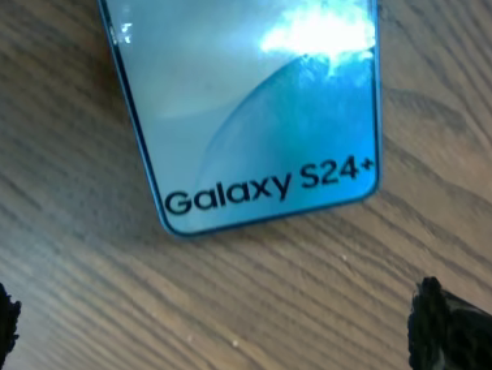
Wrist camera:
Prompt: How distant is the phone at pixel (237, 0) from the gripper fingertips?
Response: 79 mm, roughly.

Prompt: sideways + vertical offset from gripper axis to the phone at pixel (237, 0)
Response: It's 6 mm to the right and 60 mm up in the gripper's frame.

